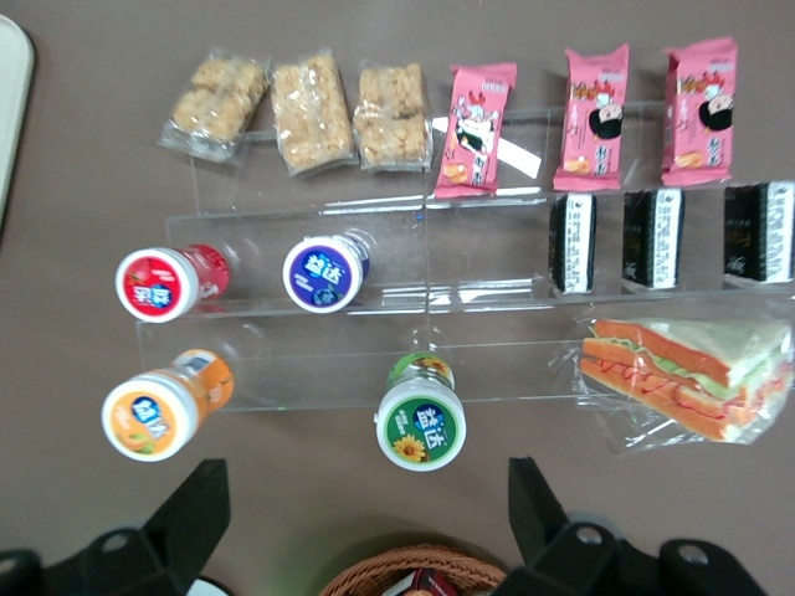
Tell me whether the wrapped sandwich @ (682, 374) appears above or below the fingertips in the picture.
In the picture, the wrapped sandwich @ (682, 374) is above the fingertips.
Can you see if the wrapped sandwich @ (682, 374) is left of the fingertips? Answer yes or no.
no
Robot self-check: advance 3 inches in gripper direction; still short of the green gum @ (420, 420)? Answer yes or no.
yes
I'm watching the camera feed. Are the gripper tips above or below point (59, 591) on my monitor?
In the frame, the gripper tips are above point (59, 591).
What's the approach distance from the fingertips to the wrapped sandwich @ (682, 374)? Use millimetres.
Something like 125 millimetres.
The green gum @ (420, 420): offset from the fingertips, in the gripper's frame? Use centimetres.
You'd move 2.0 centimetres to the right, 3.8 centimetres down and 13.2 centimetres forward.
